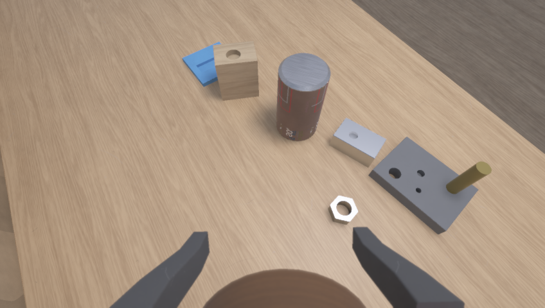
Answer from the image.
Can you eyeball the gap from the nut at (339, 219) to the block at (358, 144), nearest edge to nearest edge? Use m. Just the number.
0.066
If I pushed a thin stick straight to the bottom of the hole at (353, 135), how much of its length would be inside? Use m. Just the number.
0.005
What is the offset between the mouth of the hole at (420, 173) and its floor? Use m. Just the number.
0.009
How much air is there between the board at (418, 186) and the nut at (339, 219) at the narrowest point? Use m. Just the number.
0.054
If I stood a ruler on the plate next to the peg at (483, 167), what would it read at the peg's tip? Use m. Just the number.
0.063
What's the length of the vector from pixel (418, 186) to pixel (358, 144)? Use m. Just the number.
0.098
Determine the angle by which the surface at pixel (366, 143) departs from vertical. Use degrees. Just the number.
90
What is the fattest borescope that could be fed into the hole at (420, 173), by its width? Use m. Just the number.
0.011
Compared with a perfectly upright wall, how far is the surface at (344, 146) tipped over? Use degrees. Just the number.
0
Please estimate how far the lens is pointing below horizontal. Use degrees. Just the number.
61
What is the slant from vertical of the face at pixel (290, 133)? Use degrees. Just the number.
0
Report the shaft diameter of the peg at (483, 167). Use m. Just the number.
0.017
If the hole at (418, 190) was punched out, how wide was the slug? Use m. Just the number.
0.008
